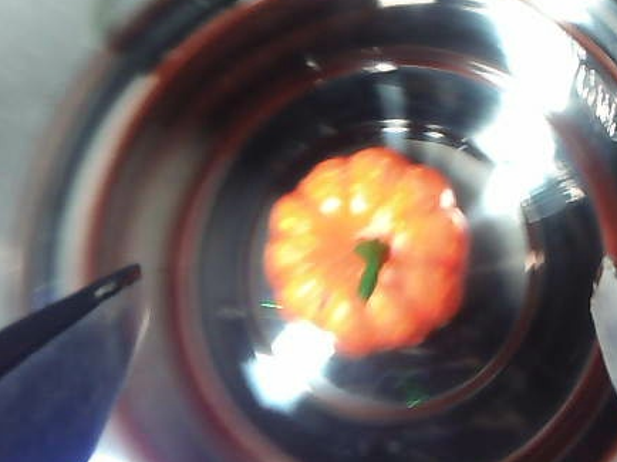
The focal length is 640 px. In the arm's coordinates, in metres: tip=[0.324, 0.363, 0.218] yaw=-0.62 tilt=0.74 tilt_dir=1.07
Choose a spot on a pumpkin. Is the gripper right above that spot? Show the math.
Pumpkin: at (367, 249)
Where the gripper would land: (409, 353)
Gap right in the image: about -0.009 m
Gap up in the image: about 0.027 m
Image right, in the arm's axes = (cos(yaw), sin(yaw)) = (cos(-0.62), sin(-0.62)) = (0.814, -0.581)
Image up, in the arm's axes = (-sin(yaw), cos(yaw)) = (0.581, 0.814)
Move = gap right * image right + gap up * image up = -0.009 * (0.814, -0.581) + 0.027 * (0.581, 0.814) = (0.008, 0.027) m
Goal = tip + move = (0.324, 0.363) + (0.008, 0.027) = (0.332, 0.390) m
Distance to move = sqrt(0.008^2 + 0.027^2) = 0.028 m
Lined up (within 0.02 m)? 0.028 >= 0.02, so no
